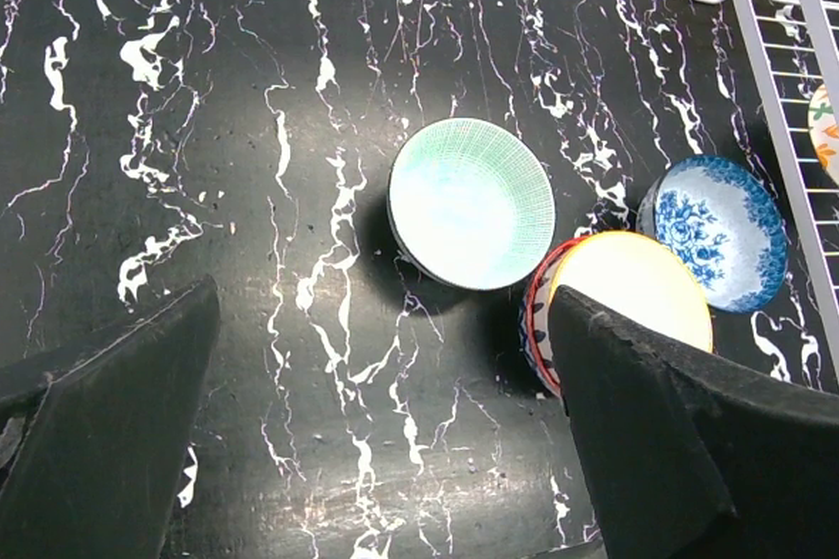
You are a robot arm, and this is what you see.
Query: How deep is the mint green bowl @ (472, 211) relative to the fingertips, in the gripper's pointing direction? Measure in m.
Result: Around 0.167 m.
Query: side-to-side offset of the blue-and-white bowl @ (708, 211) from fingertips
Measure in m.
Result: 0.256 m to the right.
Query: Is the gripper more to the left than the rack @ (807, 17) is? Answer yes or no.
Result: Yes.
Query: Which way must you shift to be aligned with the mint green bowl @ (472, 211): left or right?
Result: Right.
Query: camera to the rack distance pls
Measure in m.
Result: Around 0.416 m.
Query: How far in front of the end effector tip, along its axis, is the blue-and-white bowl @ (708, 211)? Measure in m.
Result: Around 0.211 m.
